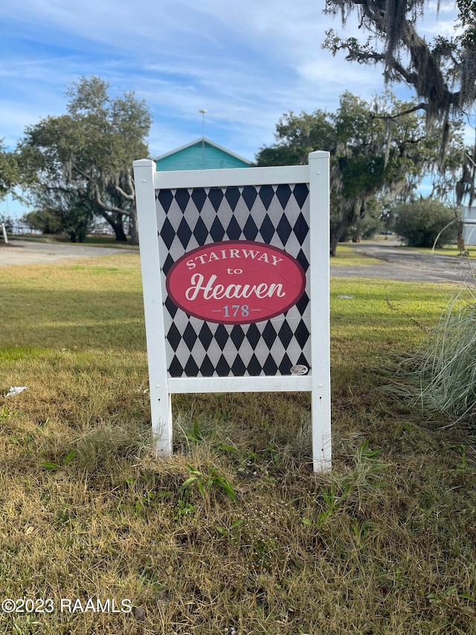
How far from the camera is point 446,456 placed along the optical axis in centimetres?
251

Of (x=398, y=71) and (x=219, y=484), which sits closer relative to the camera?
(x=219, y=484)

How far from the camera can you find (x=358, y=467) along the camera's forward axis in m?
2.29

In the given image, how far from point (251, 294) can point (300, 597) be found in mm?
1383

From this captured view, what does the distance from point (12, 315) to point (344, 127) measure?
18199mm

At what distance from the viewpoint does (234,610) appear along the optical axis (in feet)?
5.10

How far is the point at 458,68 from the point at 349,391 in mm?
9271

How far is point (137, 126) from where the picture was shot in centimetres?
2736

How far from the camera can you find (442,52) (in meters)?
9.44

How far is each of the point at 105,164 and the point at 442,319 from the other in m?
26.8

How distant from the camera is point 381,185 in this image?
1975 centimetres

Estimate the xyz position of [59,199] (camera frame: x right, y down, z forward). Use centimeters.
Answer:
(-1408, -931, 3406)

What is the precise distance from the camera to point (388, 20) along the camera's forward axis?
28.3 feet

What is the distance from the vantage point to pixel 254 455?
8.15ft

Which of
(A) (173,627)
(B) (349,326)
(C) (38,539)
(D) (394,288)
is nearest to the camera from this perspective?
(A) (173,627)

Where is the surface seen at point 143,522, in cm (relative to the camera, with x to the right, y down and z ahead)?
(-43, 94, 198)

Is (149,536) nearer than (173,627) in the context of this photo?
No

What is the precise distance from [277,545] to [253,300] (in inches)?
46.3

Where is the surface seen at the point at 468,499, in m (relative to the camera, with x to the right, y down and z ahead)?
(1.13, 0.89, 2.12)

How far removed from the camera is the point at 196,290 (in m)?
2.36

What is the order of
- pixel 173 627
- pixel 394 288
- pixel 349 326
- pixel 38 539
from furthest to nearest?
pixel 394 288 → pixel 349 326 → pixel 38 539 → pixel 173 627

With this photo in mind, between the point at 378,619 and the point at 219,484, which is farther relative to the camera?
the point at 219,484

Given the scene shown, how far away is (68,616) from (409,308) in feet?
20.5
